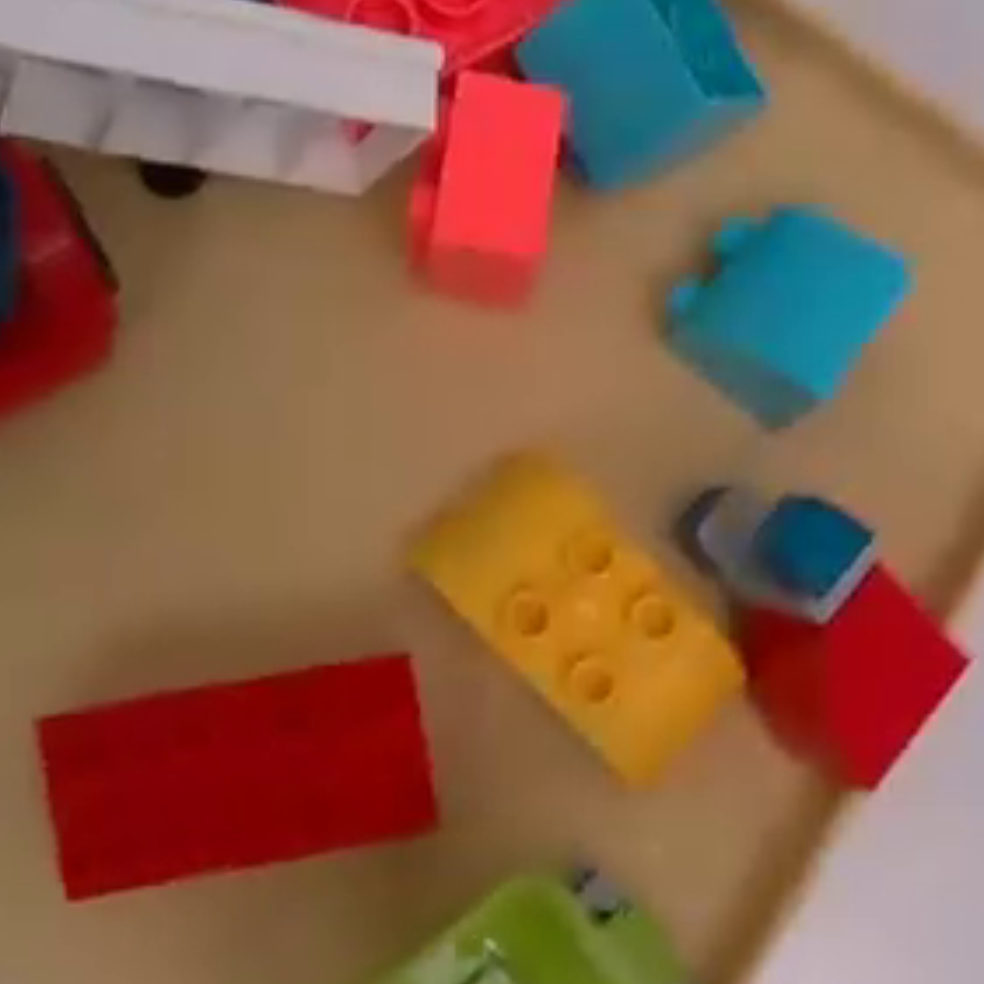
I need the length of the red block at [260, 772].
close to 0.063 metres

open gripper how much for the red block at [260, 772]?
0.032 metres, roughly.

Is the breadth of the yellow curved block at [527, 555] smaller than 0.02 metres?
No

From end to end, how long is the yellow curved block at [527, 555]?
Roughly 0.060 metres at its longest.

For this image, determine the depth of the teal block at [649, 64].
0.250 metres, roughly.

I'd like to know the distance between the yellow curved block at [527, 555] and the teal block at [649, 64].
~0.092 metres

